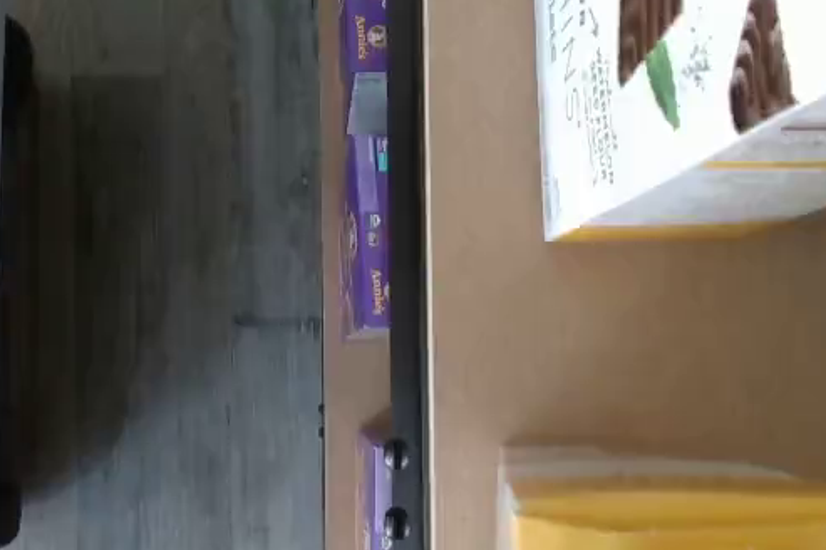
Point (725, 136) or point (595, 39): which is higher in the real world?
point (725, 136)
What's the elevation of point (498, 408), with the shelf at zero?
roughly 0.0 inches
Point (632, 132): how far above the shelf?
roughly 2.9 inches
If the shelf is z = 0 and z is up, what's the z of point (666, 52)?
roughly 3.7 inches
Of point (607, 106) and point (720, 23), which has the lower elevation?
point (607, 106)
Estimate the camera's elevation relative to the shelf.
roughly 10.1 inches
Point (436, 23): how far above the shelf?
roughly 0.0 inches
